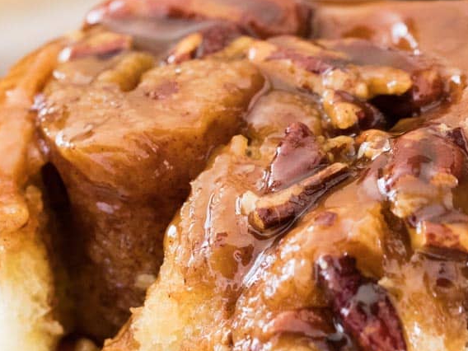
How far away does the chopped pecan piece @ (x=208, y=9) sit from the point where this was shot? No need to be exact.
From the lens, the chopped pecan piece @ (x=208, y=9) is about 37 centimetres away.
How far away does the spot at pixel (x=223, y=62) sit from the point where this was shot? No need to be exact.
From the lens, the spot at pixel (x=223, y=62) is about 36 centimetres away.
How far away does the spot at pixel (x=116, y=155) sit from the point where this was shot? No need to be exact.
From the lens, the spot at pixel (x=116, y=155) is about 35 centimetres away.
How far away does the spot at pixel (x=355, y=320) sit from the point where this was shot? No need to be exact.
From the lens, the spot at pixel (x=355, y=320) is about 33 centimetres away.
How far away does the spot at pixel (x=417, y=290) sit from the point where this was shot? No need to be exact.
From the lens, the spot at pixel (x=417, y=290) is about 33 centimetres away.
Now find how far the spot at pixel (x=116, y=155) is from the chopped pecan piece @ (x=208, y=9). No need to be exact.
The chopped pecan piece @ (x=208, y=9) and the spot at pixel (x=116, y=155) sit about 3 centimetres from each other.
